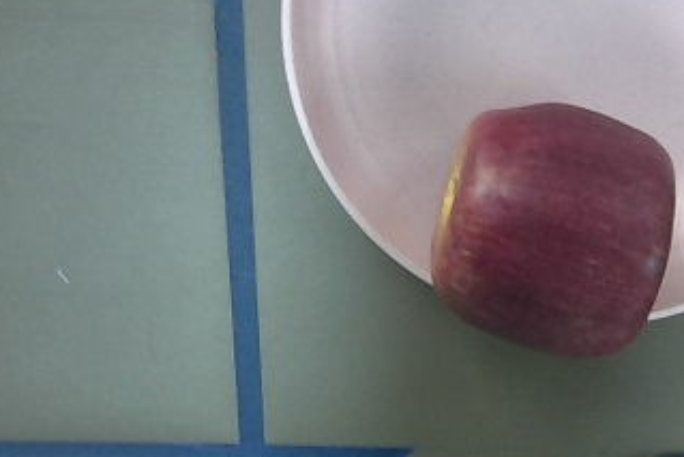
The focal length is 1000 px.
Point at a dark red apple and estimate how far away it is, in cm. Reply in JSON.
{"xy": [556, 211], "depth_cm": 27.7}
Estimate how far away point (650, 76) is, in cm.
33.4
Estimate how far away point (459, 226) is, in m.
0.285
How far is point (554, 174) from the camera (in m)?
0.279
